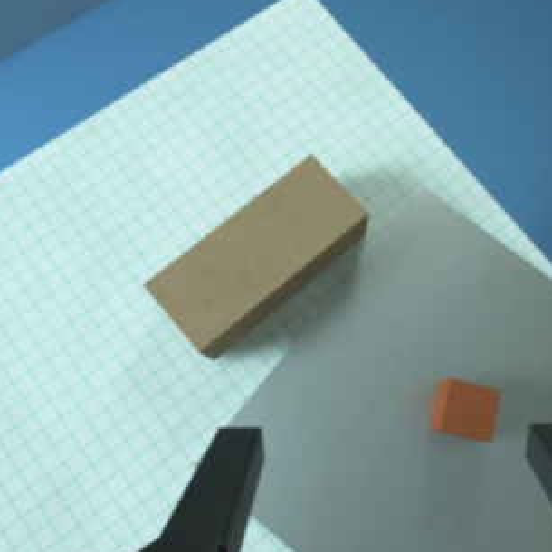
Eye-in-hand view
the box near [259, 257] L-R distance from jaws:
82 mm left.
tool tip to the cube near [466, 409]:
247 mm.
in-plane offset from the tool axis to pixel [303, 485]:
48 mm left and 190 mm down.
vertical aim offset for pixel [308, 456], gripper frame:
171 mm down.
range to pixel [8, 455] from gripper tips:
392 mm.
